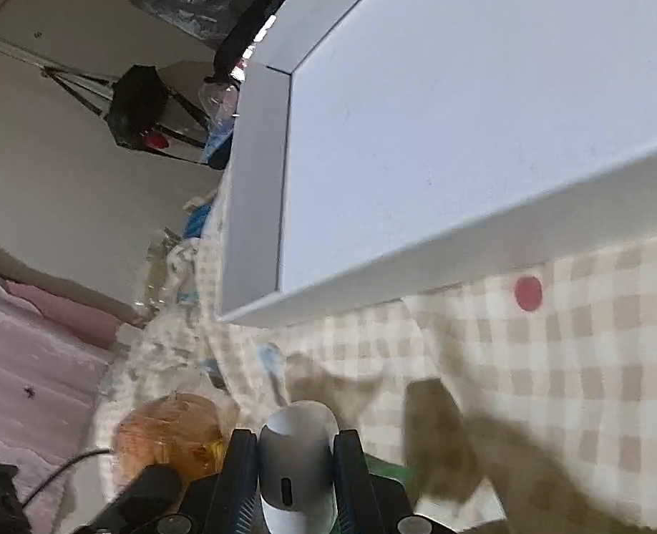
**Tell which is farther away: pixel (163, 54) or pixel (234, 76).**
pixel (163, 54)

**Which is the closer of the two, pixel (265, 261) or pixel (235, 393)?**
pixel (265, 261)

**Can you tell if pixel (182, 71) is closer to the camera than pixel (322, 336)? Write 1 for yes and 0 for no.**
0

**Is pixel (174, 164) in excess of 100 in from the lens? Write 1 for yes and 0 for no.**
0

